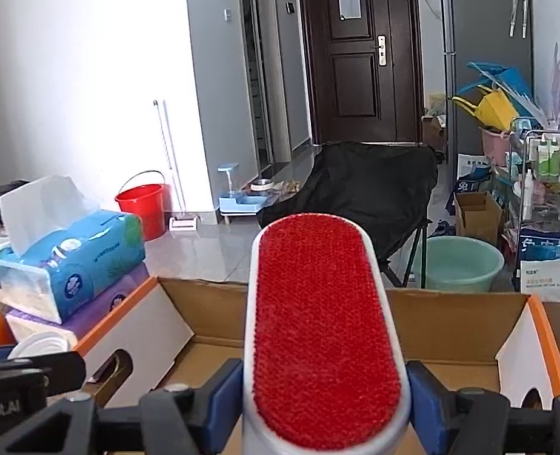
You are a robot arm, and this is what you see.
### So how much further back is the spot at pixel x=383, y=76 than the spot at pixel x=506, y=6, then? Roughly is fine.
2.0 m

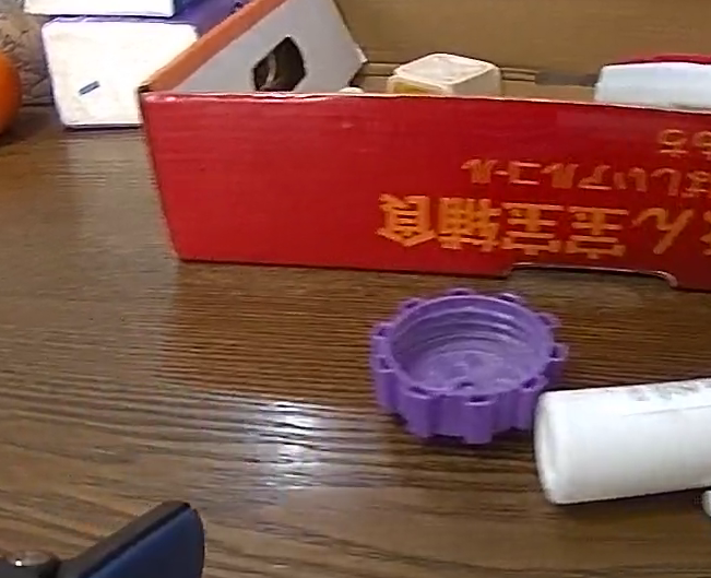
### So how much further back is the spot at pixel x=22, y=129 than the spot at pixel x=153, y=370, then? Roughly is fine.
0.2 m

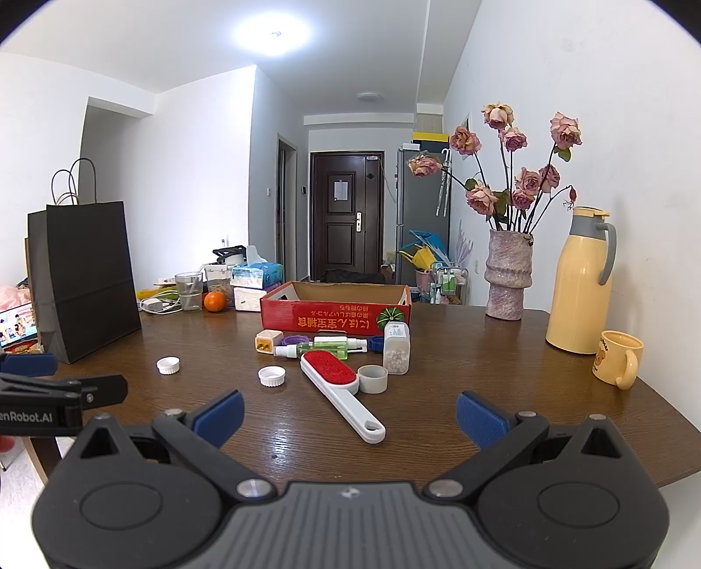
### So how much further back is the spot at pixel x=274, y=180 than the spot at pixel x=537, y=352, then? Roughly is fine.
2.9 m

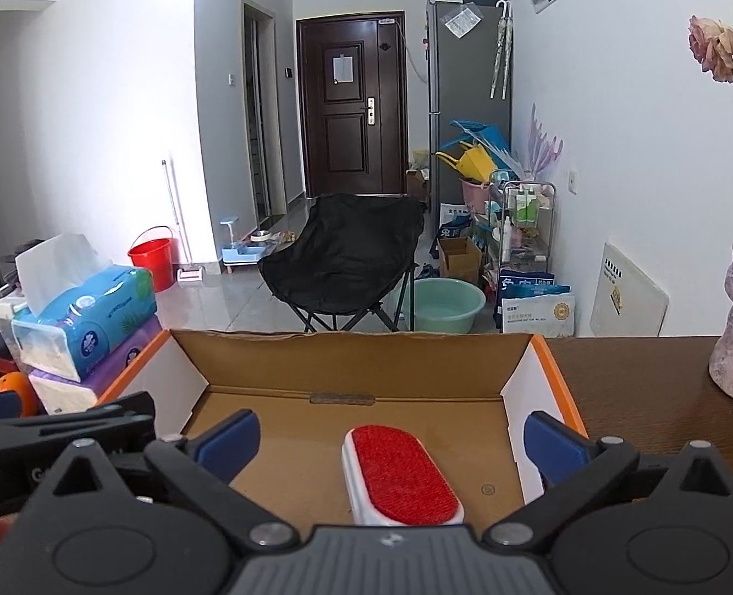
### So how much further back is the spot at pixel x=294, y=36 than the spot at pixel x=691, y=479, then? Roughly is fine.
3.7 m

